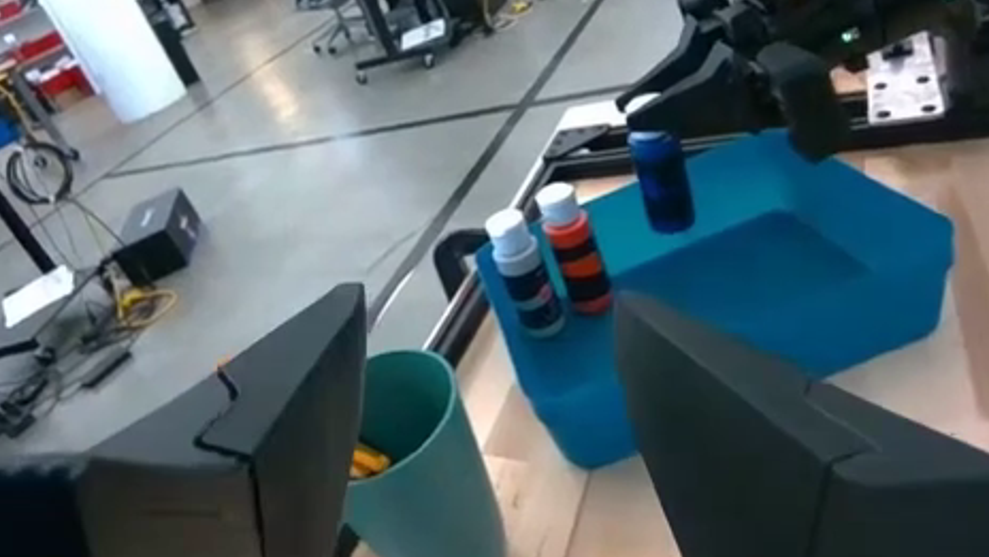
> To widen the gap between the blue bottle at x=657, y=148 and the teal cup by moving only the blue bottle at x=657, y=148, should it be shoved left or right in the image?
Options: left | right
right
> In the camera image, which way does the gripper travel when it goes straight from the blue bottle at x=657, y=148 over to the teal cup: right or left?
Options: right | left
left
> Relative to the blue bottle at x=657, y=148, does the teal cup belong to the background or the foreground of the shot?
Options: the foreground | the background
the foreground
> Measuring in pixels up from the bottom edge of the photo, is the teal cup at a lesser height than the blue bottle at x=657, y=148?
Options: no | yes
yes
